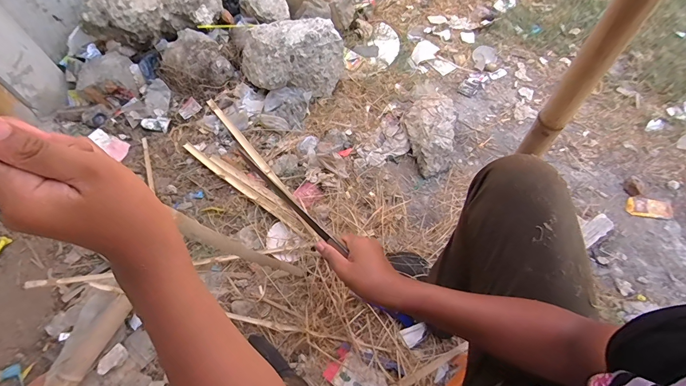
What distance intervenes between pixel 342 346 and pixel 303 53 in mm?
880

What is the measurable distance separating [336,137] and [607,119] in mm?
902

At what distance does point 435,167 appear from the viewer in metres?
1.030

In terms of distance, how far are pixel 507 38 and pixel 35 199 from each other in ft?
5.123

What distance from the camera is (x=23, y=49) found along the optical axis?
3.479 feet

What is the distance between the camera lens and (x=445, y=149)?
997 mm

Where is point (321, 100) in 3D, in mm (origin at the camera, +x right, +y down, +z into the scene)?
(-81, -341, 1214)

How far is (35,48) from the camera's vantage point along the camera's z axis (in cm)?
109.6

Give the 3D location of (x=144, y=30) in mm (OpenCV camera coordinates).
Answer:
(-687, -563, 1145)

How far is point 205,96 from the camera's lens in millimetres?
1185

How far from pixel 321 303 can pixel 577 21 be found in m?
1.427

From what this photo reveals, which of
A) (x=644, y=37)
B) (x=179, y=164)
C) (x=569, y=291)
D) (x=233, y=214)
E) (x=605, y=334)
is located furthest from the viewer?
(x=644, y=37)

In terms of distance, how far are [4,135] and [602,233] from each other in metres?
1.105

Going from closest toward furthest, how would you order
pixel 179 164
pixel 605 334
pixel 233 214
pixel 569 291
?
pixel 605 334, pixel 569 291, pixel 233 214, pixel 179 164

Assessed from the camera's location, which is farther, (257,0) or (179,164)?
(257,0)

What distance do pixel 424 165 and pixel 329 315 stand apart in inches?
20.55

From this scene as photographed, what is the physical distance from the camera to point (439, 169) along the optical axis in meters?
1.041

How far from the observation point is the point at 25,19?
1.087 meters

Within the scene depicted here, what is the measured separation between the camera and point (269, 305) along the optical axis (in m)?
0.849

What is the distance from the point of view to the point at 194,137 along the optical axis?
3.686 feet

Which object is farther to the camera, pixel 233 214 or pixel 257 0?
pixel 257 0

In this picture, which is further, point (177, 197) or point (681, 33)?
point (681, 33)

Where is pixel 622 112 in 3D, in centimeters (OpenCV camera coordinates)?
(93.2, -26.8, 110.2)
